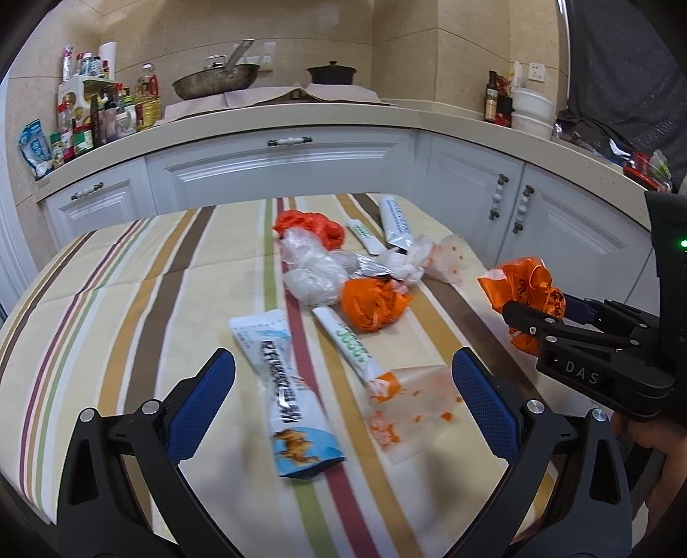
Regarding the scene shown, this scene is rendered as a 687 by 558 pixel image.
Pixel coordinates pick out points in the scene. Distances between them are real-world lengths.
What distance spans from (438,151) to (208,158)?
0.644 meters

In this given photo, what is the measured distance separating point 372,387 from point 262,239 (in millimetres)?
257

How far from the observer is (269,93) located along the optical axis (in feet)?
1.892

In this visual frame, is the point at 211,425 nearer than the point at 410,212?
Yes

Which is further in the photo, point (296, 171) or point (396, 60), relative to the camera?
point (396, 60)

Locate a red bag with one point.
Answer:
(311, 228)

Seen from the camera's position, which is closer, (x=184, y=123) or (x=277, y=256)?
(x=277, y=256)

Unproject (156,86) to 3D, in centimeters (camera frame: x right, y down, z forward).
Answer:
(-66.6, -67.5, 56.7)

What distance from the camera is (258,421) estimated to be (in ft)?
0.473

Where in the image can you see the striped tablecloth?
[128,301]

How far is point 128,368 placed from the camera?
0.157m

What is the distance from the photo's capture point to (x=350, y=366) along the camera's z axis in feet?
0.603

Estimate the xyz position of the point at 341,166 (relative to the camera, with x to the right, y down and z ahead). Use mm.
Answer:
(-9, -321, 722)

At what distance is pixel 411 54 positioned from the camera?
747mm

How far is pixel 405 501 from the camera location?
0.105 metres

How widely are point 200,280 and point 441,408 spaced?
0.257 metres

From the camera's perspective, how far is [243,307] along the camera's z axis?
228 millimetres

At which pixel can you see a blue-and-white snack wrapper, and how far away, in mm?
(287, 386), 135 mm

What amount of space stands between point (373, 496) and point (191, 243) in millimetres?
358

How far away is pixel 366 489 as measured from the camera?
11.2 cm
